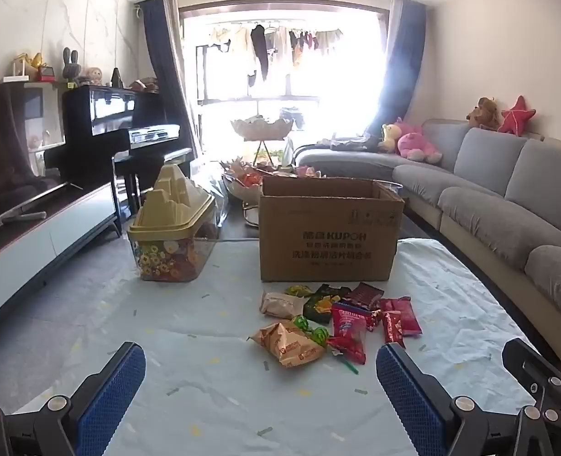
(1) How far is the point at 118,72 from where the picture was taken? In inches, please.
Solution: around 69.8 in
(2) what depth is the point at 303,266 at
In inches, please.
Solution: around 18.2 in
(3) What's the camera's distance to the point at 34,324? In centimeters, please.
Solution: around 84.3 cm
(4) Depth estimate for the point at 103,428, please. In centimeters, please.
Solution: around 5.5 cm
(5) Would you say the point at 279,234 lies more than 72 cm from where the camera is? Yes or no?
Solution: no
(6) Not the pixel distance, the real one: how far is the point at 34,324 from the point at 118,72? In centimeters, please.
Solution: around 197.3 cm
